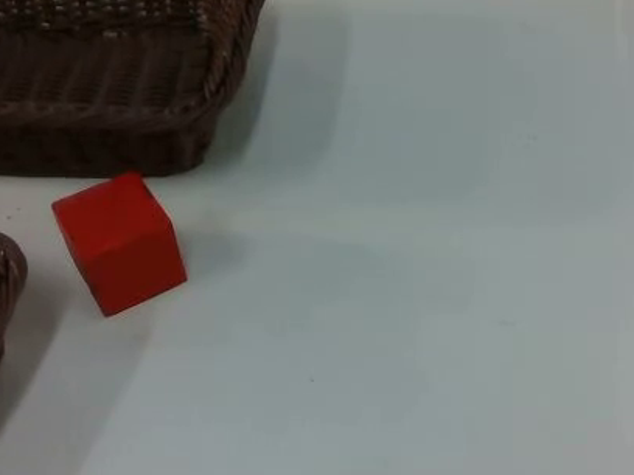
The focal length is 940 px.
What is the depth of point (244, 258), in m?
0.535
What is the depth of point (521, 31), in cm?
65.7
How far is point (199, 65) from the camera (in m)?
0.628
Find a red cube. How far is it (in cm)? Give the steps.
Pixel: (118, 235)
Edge pixels: (97, 185), (148, 297)
Apparent span = √((148 − 97)² + (297 − 185)²) = 123 px
Physical span ≈ 6.5 cm
Distance = focal length × physical span / apparent span = 940 × 6.5 / 123 = 49.7 cm
